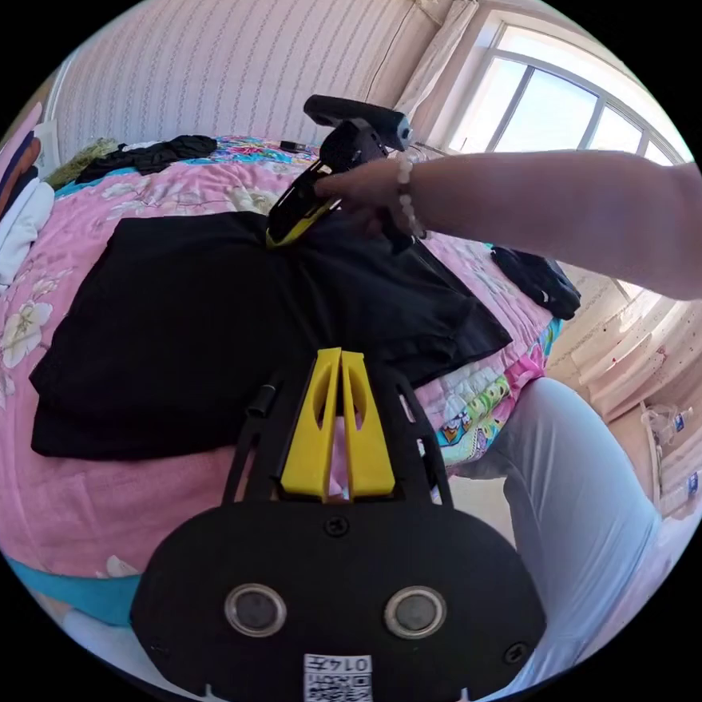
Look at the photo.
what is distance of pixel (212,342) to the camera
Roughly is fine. 6 inches
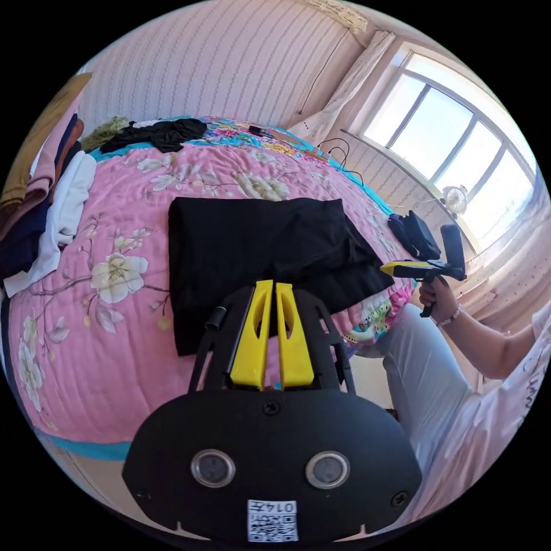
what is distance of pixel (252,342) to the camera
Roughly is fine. 3 inches
